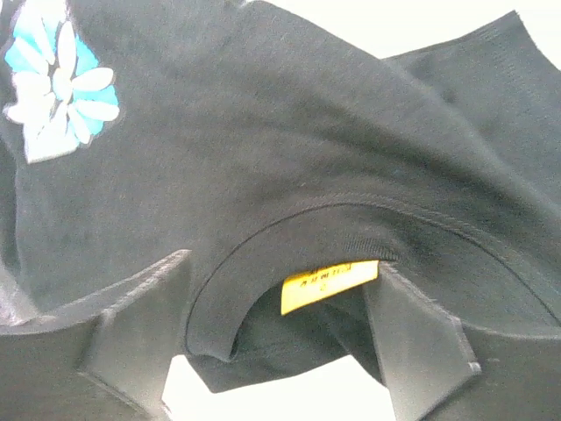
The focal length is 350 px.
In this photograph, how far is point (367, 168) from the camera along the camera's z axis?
7.11 inches

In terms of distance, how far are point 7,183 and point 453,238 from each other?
0.28m

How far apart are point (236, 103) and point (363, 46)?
4.13 inches

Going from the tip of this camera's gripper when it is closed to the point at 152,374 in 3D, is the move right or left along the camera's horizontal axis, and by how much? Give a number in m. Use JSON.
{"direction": "left", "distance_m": 0.039}

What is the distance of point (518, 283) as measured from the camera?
0.18 metres

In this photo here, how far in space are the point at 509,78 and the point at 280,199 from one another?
6.05 inches

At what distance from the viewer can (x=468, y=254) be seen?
18.0 cm

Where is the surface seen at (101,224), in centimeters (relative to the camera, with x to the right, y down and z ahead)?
(-10.3, 0.6, 19.6)

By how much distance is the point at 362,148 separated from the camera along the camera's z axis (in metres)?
0.18

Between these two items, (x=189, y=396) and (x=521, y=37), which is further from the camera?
(x=189, y=396)

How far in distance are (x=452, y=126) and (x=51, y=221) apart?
0.763 ft

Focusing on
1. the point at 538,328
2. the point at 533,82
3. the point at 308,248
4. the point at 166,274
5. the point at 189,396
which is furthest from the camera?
the point at 189,396

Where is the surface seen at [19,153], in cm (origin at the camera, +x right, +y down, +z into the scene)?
(-15.7, -3.7, 20.4)

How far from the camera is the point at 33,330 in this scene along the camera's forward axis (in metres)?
0.06

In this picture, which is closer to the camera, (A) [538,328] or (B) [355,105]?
(A) [538,328]

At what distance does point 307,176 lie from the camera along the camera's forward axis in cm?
18.2

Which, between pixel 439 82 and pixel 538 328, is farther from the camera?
pixel 439 82

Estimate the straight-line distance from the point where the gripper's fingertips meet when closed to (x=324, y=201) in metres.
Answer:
0.05

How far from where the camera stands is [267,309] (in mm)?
203

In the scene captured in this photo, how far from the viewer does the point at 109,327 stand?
0.08 meters

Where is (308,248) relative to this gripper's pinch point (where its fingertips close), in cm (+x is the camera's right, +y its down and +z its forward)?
(1.5, -0.2, 2.3)

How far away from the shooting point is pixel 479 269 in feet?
0.59

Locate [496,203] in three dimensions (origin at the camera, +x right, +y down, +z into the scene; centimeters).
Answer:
(11.4, -0.6, 18.1)

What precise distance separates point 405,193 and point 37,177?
8.42 inches

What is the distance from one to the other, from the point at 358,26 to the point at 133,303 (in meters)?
0.22

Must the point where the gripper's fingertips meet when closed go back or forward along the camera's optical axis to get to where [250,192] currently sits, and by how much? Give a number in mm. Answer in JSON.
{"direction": "forward", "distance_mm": 36}

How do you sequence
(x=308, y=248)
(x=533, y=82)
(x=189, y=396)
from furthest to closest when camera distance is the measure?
(x=189, y=396)
(x=533, y=82)
(x=308, y=248)
